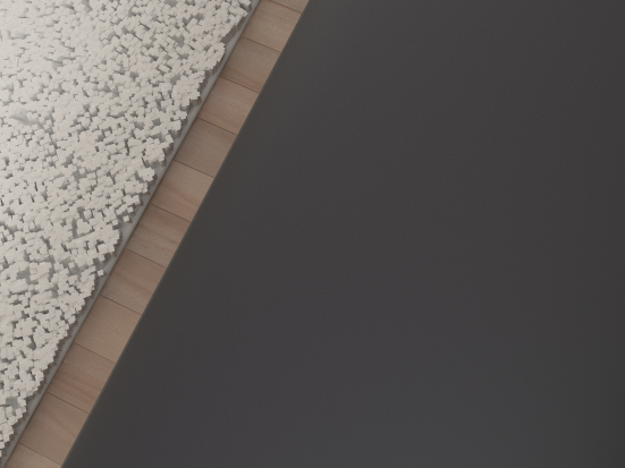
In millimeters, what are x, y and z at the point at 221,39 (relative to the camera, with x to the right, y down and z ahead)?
(-156, -336, 1695)

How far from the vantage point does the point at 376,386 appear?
1.09m

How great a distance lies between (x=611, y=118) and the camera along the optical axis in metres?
1.17

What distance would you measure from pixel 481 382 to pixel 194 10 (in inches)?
35.8

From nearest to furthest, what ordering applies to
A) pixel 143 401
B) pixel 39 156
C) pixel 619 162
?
pixel 143 401 → pixel 619 162 → pixel 39 156

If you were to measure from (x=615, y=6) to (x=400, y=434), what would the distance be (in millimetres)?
575

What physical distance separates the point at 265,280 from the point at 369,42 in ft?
1.05

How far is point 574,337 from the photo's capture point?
3.62 feet

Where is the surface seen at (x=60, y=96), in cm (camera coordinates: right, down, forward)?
(-43, -23, 166)

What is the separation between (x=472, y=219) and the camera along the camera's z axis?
1139 millimetres

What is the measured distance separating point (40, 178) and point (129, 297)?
0.25 meters

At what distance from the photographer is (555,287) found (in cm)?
112

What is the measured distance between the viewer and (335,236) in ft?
3.72

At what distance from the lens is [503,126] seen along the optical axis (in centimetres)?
117

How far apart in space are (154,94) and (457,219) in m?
0.71

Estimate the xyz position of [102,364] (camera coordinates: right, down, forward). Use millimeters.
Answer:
(-330, 204, 1571)

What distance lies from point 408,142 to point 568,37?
0.77 feet

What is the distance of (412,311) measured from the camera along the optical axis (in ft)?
3.64

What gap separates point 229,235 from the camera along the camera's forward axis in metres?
1.14

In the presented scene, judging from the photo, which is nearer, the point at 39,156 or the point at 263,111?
the point at 263,111

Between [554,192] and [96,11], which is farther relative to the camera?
[96,11]

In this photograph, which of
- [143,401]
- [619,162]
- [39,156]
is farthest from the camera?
[39,156]
